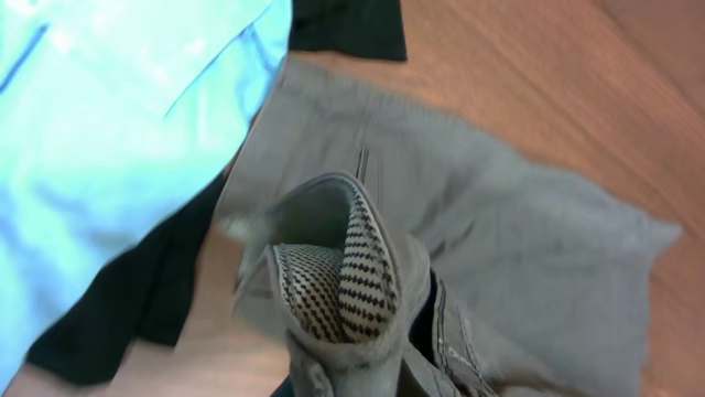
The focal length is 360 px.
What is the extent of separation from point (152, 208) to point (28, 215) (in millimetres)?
68

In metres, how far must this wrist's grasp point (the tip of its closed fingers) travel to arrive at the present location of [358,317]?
0.017

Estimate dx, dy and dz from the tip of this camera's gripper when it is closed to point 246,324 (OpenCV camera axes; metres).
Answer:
(-0.085, 0.066, 0.189)

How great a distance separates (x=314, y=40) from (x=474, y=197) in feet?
0.712

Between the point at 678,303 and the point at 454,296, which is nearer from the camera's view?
the point at 454,296

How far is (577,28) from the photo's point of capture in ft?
1.437

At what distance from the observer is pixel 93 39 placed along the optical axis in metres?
0.238

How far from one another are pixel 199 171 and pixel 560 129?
391 millimetres

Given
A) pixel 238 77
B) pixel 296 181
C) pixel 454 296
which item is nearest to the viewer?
pixel 238 77

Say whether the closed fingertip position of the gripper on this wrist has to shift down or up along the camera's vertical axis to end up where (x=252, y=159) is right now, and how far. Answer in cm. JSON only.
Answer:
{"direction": "up", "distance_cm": 6.6}

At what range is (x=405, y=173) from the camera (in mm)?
342

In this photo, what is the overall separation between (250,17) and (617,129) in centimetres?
45.5

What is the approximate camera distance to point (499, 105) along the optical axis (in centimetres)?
38.7

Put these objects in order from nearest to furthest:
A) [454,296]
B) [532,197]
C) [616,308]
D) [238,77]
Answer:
[238,77]
[454,296]
[532,197]
[616,308]

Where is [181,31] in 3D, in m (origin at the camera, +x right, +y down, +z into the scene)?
(-0.121, -0.118, 0.249)

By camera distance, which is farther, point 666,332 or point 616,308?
point 666,332

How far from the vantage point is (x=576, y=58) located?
434 millimetres

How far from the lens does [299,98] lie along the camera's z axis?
0.310 m

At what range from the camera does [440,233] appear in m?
0.351

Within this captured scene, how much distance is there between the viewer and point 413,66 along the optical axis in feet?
1.156

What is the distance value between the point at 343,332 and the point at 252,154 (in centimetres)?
23.6

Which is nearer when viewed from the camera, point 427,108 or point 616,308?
point 427,108

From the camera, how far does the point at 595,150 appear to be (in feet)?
1.425

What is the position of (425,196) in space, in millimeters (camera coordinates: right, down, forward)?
(70, -2, 348)

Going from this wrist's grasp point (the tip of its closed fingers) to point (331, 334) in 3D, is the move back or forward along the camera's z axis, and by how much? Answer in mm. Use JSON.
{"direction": "back", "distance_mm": 18}

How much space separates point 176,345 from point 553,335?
1.239 ft

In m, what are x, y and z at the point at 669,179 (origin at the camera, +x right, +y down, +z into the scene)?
(0.428, -0.027, 0.481)
